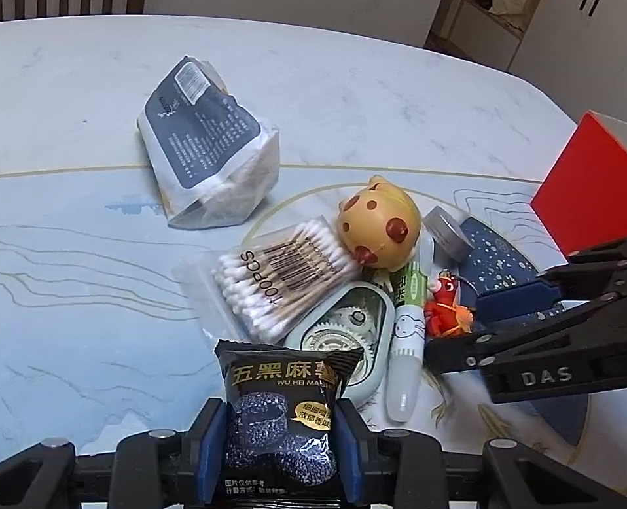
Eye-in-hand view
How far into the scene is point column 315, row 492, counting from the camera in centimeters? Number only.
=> 12.3
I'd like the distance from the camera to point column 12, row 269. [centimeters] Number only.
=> 23.7
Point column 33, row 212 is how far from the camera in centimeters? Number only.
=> 26.9
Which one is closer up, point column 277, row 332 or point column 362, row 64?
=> point column 277, row 332
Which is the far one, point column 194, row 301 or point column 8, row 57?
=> point column 8, row 57
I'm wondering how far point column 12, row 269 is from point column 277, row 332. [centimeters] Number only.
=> 15.3
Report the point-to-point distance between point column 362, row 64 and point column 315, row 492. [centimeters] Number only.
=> 50.8
